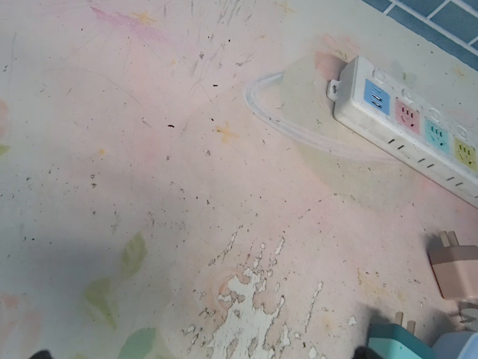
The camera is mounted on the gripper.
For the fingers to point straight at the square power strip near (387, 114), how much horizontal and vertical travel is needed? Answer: Shift it 20 cm to the right and 0 cm up.
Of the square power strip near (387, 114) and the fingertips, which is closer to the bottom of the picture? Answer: The fingertips are nearer the bottom of the picture than the square power strip near (387, 114).
